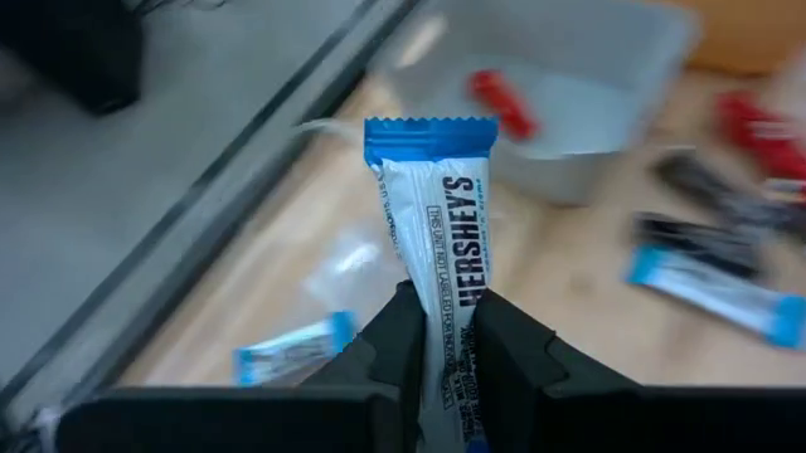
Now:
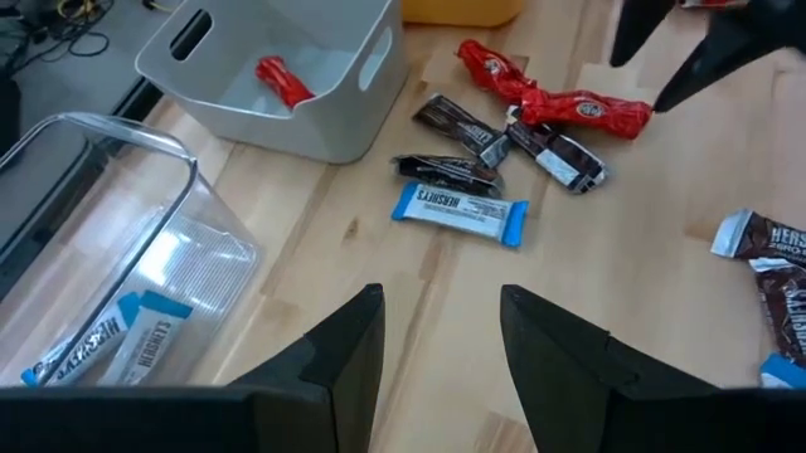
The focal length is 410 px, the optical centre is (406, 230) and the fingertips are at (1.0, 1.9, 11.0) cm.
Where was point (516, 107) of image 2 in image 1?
[788, 183]
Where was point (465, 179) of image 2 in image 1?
[725, 258]
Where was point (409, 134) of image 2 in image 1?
[642, 186]
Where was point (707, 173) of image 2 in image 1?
out of view
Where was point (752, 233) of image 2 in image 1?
out of view
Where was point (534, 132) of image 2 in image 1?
out of view
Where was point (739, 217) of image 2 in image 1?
out of view
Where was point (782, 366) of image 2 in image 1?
out of view
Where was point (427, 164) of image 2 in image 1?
[676, 232]
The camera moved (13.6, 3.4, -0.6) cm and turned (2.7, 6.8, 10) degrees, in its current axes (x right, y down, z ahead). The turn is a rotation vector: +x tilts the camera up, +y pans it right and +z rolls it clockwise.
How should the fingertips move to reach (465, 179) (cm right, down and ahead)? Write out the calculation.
Match in image 1: (725, 258)
Lens distortion: small
Corrected for the turn = (725, 258) rotated by (-2.7, -6.8, -10) degrees = (655, 227)
Shift in x = 655 - 465 = 190 px
Pixels from centre = 655 - 406 = 249 px
Depth = (focal length × move right - pixels from centre × move ahead) / shift = (410 × 13.6 - 249 × (-0.6)) / 190 = (5576 - (-149.4)) / 190 = 5725.4 / 190 = 30.1 cm
Right of the camera = (x - centre x) × depth / focal length = (465 - 406) × 30.1 / 410 = 4.3 cm
Down from the camera = (y - centre y) × depth / focal length = (179 - 230) × 30.1 / 410 = -3.7 cm
From the fingertips = (right, down, depth) - fingertips = (4.3, -3.7, 30.1) - (1.0, 1.9, 11.0) = (3.3, -5.6, 19.1) cm
Would closing now pinch that exact spot? no
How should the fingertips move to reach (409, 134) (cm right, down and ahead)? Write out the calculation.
Match in image 1: (642, 186)
Lens distortion: small
Corrected for the turn = (642, 186) rotated by (-2.7, -6.8, -10) degrees = (572, 174)
Shift in x = 572 - 409 = 163 px
Pixels from centre = 572 - 406 = 166 px
Depth = (focal length × move right - pixels from centre × move ahead) / shift = (410 × 13.6 - 166 × (-0.6)) / 163 = (5576 - (-99.6)) / 163 = 5675.6 / 163 = 34.8 cm
Right of the camera = (x - centre x) × depth / focal length = (409 - 406) × 34.8 / 410 = 0.3 cm
Down from the camera = (y - centre y) × depth / focal length = (134 - 230) × 34.8 / 410 = -8.1 cm
From the fingertips = (right, down, depth) - fingertips = (0.3, -8.1, 34.8) - (1.0, 1.9, 11.0) = (-0.7, -10.0, 23.8) cm
Would closing now pinch that exact spot? no
